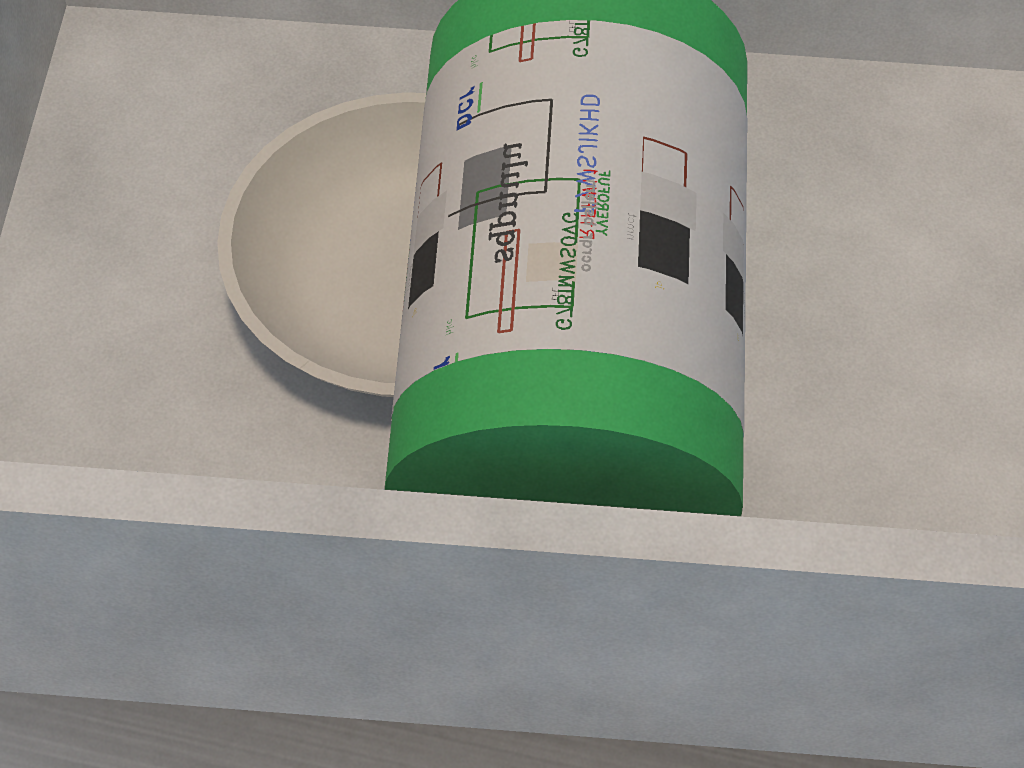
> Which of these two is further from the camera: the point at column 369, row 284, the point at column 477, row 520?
The point at column 369, row 284
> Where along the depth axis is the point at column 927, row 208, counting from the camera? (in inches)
18.3 inches
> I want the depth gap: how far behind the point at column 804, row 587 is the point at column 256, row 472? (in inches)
3.5 inches
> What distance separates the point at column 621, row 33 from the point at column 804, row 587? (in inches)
4.5 inches
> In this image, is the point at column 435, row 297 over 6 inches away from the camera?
Yes
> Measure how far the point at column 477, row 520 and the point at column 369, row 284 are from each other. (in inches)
4.9 inches
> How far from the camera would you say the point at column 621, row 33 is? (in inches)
14.6 inches
